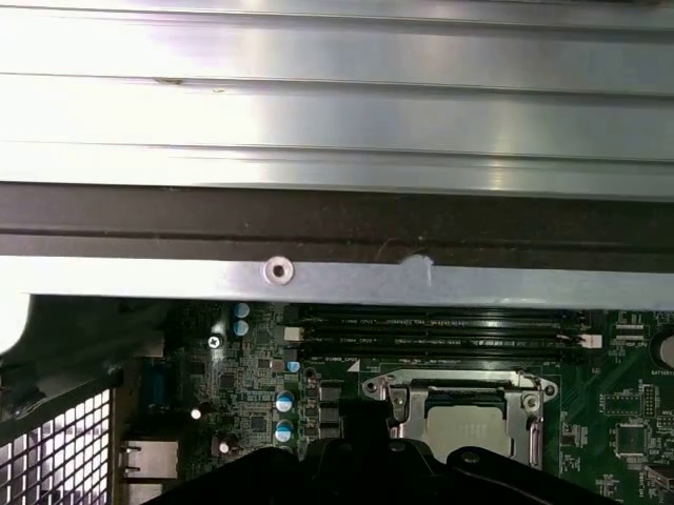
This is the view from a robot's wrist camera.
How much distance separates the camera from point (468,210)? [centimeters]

The camera is 6.9 centimeters from point (468,210).

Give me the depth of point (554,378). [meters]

0.219 meters.

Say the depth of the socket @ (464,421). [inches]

Maybe 8.2 inches.

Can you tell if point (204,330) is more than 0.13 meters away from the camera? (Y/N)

Y

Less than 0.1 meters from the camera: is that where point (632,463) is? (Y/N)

N

